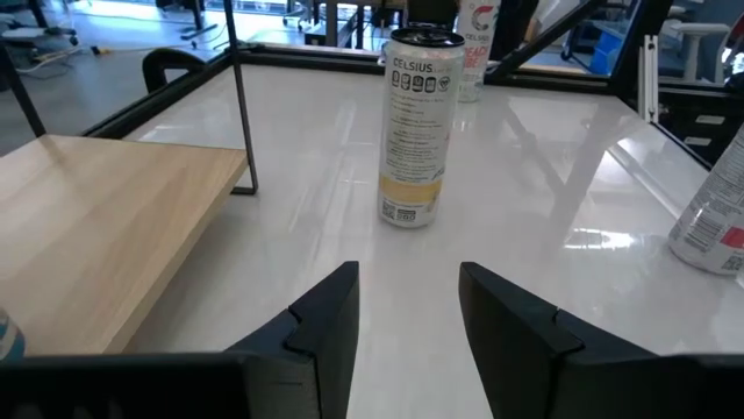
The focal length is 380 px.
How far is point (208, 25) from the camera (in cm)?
387.6
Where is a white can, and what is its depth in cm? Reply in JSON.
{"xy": [424, 54], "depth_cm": 25.1}
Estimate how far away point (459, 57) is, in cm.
25.9
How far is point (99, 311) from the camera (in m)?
0.194
